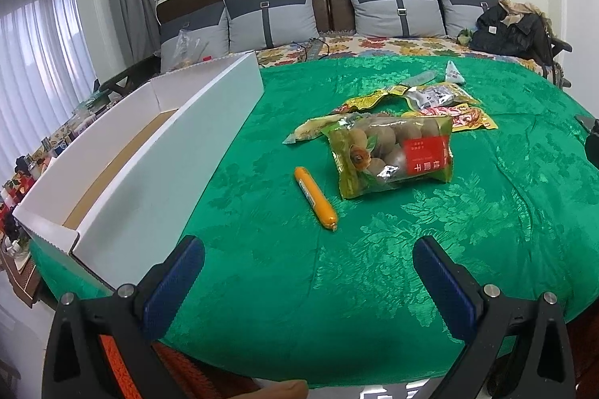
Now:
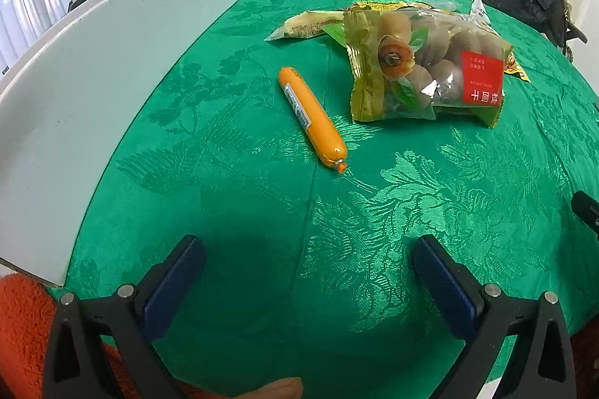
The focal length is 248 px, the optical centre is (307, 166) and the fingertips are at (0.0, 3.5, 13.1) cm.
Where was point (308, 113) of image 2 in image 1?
[314, 197]
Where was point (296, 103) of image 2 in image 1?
[306, 192]
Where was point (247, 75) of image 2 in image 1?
[273, 173]
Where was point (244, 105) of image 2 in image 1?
[274, 195]
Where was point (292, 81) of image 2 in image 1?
[303, 177]
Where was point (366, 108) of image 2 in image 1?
[349, 189]
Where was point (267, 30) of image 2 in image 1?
[283, 133]
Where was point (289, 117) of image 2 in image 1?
[303, 200]
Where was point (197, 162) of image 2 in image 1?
[247, 232]
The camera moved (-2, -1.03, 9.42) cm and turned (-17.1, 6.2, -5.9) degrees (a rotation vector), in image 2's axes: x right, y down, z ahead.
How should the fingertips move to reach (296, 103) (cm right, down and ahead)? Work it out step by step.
Same point in image 1: (306, 192)
Lens distortion: small
Corrected for the turn = (306, 192) rotated by (17.1, -6.2, 5.9) degrees = (280, 116)
Parallax in x = 280 - 296 = -16 px
Pixels from centre = 280 - 307 = -27 px
Depth = (focal length * move right - pixels from centre * move ahead) / parallax = (248 * (-2) - (-27) * 9.42) / (-16) = (-496 - (-254.34)) / (-16) = -241.66 / (-16) = 15.1 cm
Right of the camera = (x - centre x) * depth / focal length = (296 - 307) * 15.1 / 248 = -0.7 cm
Down from the camera = (y - centre y) * depth / focal length = (103 - 166) * 15.1 / 248 = -3.8 cm
From the fingertips = (right, down, depth) - fingertips = (-0.7, -3.8, 15.1) - (0.0, 3.5, 13.1) = (-0.7, -7.3, 2.0) cm
Between the fingers? no
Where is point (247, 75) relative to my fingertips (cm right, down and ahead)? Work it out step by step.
Same point in image 1: (273, 173)
Lens distortion: too large to triangulate
Depth ~ 19.2 cm
Right of the camera ~ -5.0 cm
Down from the camera ~ -7.5 cm
From the fingertips = (right, down, depth) - fingertips = (-5.0, -7.5, 19.2) - (0.0, 3.5, 13.1) = (-5.0, -11.0, 6.1) cm
Between the fingers? no
